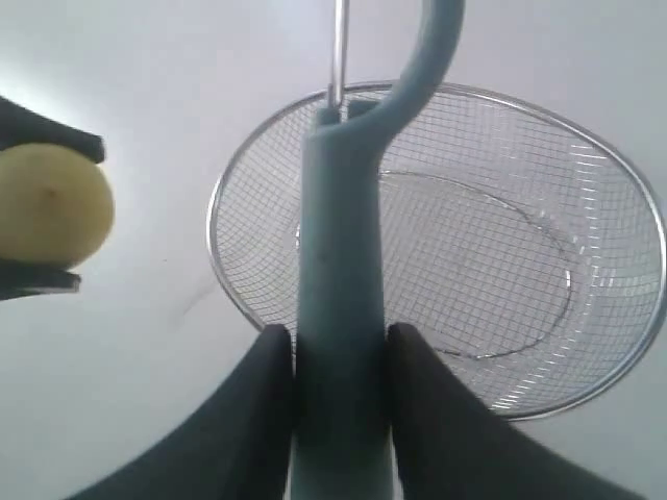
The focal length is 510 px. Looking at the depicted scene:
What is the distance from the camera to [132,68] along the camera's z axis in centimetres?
60.9

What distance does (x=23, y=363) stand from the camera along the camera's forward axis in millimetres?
475

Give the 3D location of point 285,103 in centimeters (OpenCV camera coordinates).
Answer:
(-4.6, -12.2, 49.9)

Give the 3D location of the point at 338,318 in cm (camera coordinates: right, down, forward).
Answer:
(0.1, 1.9, 10.9)

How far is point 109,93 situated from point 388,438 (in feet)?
1.968

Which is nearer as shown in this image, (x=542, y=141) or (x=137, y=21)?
(x=542, y=141)

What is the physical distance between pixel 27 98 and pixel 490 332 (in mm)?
631

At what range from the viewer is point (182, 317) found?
0.437 meters

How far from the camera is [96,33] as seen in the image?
2.190 feet

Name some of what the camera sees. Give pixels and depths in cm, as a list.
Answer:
- lemon [52, 203]: 20.3 cm
- basket [235, 168]: 40.6 cm
- handle [343, 314]: 10.9 cm

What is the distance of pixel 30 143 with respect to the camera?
21.1 cm

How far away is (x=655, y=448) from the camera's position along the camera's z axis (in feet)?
0.953

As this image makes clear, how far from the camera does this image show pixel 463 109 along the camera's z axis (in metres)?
0.371

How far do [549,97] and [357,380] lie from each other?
367 mm

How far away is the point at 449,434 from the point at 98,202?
19.0 centimetres

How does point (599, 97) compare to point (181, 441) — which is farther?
point (599, 97)

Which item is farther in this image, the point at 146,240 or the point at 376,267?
the point at 146,240

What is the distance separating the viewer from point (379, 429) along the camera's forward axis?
0.346 ft
